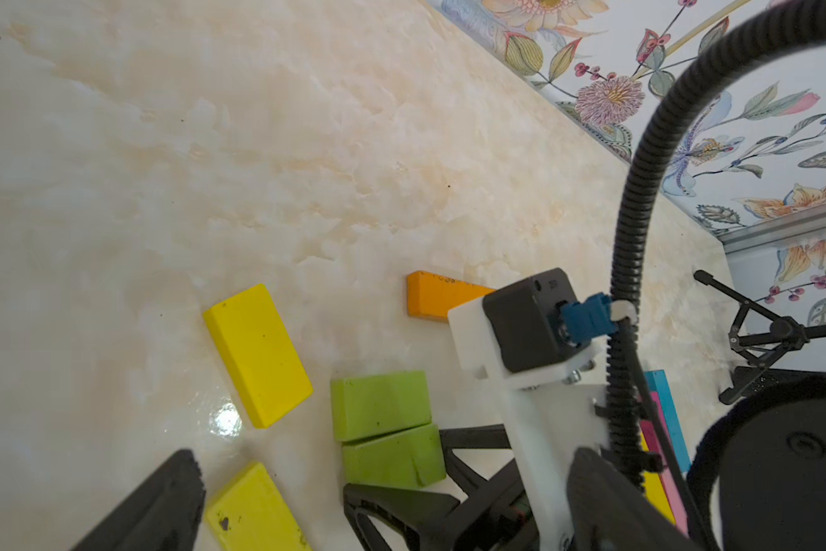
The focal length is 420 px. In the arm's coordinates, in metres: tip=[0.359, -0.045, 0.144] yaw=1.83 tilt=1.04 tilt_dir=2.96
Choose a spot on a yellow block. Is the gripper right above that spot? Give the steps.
Yellow block: pixel (252, 523)
Going straight down, the gripper lands at: (214, 458)
Gap right in the picture ≈ 0.015 m
Gap up in the picture ≈ -0.024 m
Picture right, in the arm's axes = (cos(yaw), sin(yaw)) = (cos(1.83), sin(1.83)) = (-0.256, 0.967)
Picture up, in the arm's axes = (-sin(yaw), cos(yaw)) = (-0.967, -0.256)
Move = gap right × picture right + gap up × picture up = 0.015 × (-0.256, 0.967) + (-0.024) × (-0.967, -0.256) = (0.019, 0.021) m
Target = tip + move = (0.359, -0.045) + (0.019, 0.021) = (0.378, -0.024) m
Length of the move = √(0.019² + 0.021²) = 0.028 m
Lined up (within 0.02 m)? 0.028 ≥ 0.02, so no
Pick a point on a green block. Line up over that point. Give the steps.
Green block: pixel (377, 403)
Going straight down, the gripper lands at: (214, 458)
Gap right in the picture ≈ 0.080 m
Gap up in the picture ≈ 0.024 m
Picture right, in the arm's axes = (cos(yaw), sin(yaw)) = (cos(1.83), sin(1.83)) = (-0.256, 0.967)
Picture up, in the arm's axes = (-sin(yaw), cos(yaw)) = (-0.967, -0.256)
Move = gap right × picture right + gap up × picture up = 0.080 × (-0.256, 0.967) + 0.024 × (-0.967, -0.256) = (-0.044, 0.071) m
Target = tip + move = (0.359, -0.045) + (-0.044, 0.071) = (0.315, 0.026) m
Length of the move = √((-0.044)² + 0.071²) = 0.084 m
Lined up before moving (within 0.02 m)? 0.084 ≥ 0.02, so no
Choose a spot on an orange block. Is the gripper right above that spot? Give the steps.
Orange block: pixel (436, 293)
Going straight down, the gripper lands at: (214, 458)
Gap right in the picture ≈ 0.128 m
Gap up in the picture ≈ 0.092 m
Picture right, in the arm's axes = (cos(yaw), sin(yaw)) = (cos(1.83), sin(1.83)) = (-0.256, 0.967)
Picture up, in the arm's axes = (-sin(yaw), cos(yaw)) = (-0.967, -0.256)
Move = gap right × picture right + gap up × picture up = 0.128 × (-0.256, 0.967) + 0.092 × (-0.967, -0.256) = (-0.122, 0.100) m
Target = tip + move = (0.359, -0.045) + (-0.122, 0.100) = (0.237, 0.055) m
Length of the move = √((-0.122)² + 0.100²) = 0.158 m
Lined up (within 0.02 m)? 0.158 ≥ 0.02, so no
